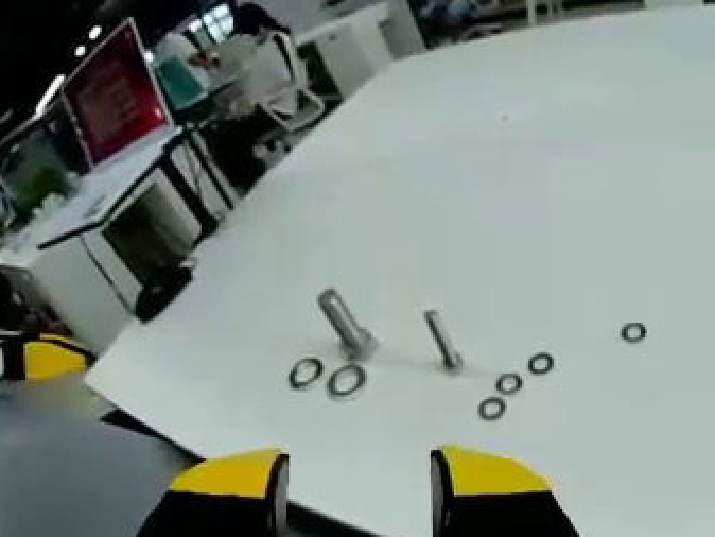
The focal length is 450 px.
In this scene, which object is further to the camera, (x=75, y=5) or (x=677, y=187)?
(x=75, y=5)

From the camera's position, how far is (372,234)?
549mm

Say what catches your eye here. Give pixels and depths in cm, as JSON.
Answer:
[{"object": "thicker bolt", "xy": [344, 323], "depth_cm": 38.1}, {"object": "threaded stud", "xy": [440, 340], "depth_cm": 32.9}]

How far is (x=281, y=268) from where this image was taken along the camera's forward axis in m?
0.578

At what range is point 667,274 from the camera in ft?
1.007

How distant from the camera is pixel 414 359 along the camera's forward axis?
36.4 centimetres

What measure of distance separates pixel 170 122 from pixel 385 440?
71.8 centimetres

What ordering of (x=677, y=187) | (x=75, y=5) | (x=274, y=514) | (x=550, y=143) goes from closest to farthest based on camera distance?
1. (x=274, y=514)
2. (x=677, y=187)
3. (x=550, y=143)
4. (x=75, y=5)

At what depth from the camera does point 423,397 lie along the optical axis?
33.0 centimetres

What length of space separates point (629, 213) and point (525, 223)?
4.36 inches

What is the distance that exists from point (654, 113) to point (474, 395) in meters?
0.474

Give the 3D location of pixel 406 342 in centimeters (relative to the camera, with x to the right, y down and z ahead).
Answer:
(4.3, 6.4, 38.4)

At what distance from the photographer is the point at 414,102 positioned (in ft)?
2.932

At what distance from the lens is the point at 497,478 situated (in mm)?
92

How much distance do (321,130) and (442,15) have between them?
3.557 metres

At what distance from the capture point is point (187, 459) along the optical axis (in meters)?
0.381

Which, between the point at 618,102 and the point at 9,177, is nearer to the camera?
the point at 618,102

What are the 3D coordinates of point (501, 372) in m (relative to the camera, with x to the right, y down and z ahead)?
(0.108, 0.078, 0.318)
